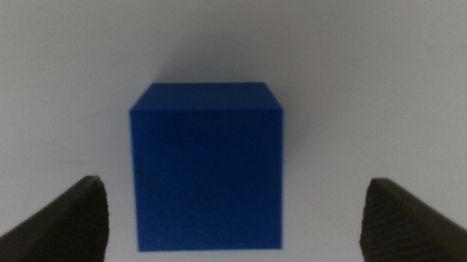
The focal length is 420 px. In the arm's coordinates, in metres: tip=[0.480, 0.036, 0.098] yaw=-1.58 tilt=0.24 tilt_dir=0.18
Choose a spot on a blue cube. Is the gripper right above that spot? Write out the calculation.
Blue cube: at (206, 126)
Going straight down, the gripper lands at: (236, 180)
Gap right in the image ≈ -0.010 m
Gap up in the image ≈ 0.018 m
Image right, in the arm's axes = (cos(yaw), sin(yaw)) = (cos(-1.58), sin(-1.58)) = (-0.009, -1.000)
Image up, in the arm's axes = (-sin(yaw), cos(yaw)) = (1.000, -0.009)
Move = gap right * image right + gap up * image up = -0.010 * (-0.009, -1.000) + 0.018 * (1.000, -0.009) = (0.018, 0.010) m
Target = tip + move = (0.480, 0.036) + (0.018, 0.010) = (0.498, 0.046) m
Length of the move = sqrt(0.018^2 + 0.010^2) = 0.021 m
Lined up (within 0.02 m)? 0.021 >= 0.02, so no
